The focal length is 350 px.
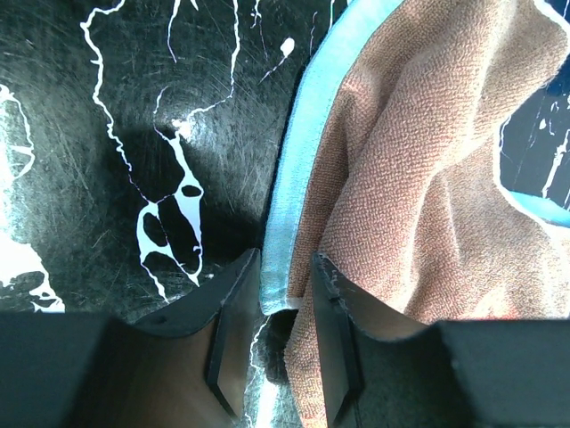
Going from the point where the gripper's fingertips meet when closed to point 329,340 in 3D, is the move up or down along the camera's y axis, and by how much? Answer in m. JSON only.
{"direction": "down", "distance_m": 0.017}

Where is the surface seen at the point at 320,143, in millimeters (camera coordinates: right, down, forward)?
(14, -31, 143)

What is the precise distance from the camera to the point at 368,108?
0.14m

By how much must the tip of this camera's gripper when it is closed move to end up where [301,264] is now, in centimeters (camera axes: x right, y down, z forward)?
(0.9, 0.1, 0.4)

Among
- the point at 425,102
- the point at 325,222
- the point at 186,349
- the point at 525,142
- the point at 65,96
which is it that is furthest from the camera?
the point at 525,142

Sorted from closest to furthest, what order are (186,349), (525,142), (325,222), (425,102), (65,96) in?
(186,349) → (65,96) → (425,102) → (325,222) → (525,142)

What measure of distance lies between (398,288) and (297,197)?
6.1 centimetres

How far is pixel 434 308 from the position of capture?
167mm

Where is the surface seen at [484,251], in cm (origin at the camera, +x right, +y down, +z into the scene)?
(10.0, 1.7, 17.4)

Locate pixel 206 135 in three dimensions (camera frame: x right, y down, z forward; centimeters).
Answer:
(-2.9, -3.0, 12.8)

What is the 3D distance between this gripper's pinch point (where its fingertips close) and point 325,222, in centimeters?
2.6

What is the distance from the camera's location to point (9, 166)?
0.10m

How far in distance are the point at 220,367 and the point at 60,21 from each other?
10.6cm

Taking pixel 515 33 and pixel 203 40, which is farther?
pixel 515 33

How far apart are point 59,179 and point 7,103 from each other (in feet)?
0.08

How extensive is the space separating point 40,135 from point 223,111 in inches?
2.29

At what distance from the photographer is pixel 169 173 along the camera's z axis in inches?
4.94

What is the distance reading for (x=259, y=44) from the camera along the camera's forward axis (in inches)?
4.96

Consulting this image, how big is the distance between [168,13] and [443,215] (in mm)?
146

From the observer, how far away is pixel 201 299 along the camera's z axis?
0.09 meters

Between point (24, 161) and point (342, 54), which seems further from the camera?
point (342, 54)

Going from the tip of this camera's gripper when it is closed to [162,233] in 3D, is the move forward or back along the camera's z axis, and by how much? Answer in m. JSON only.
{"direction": "back", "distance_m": 0.018}

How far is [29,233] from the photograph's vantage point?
0.11 meters

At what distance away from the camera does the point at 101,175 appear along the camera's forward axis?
11.6cm

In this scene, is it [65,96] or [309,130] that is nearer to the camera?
[65,96]

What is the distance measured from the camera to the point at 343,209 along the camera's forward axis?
0.14 m

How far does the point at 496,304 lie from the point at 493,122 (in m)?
0.09
